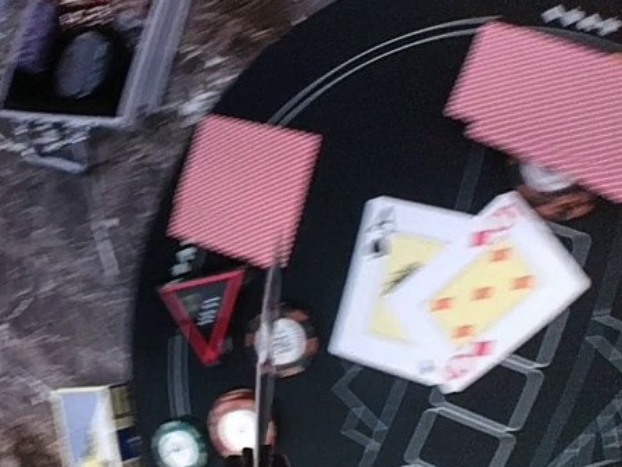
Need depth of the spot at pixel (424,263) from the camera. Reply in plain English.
24.5 centimetres or so.
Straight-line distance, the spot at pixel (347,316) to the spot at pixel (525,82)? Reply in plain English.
About 15.8 centimetres, straight-line.
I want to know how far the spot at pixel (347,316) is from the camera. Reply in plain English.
Looks like 25.9 centimetres.
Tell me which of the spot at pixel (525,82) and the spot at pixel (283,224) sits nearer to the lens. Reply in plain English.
The spot at pixel (525,82) is nearer the lens.
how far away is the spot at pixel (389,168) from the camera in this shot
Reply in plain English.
The depth is 25.8 centimetres.
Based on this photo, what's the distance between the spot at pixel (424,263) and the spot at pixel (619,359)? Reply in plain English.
roughly 11.6 centimetres
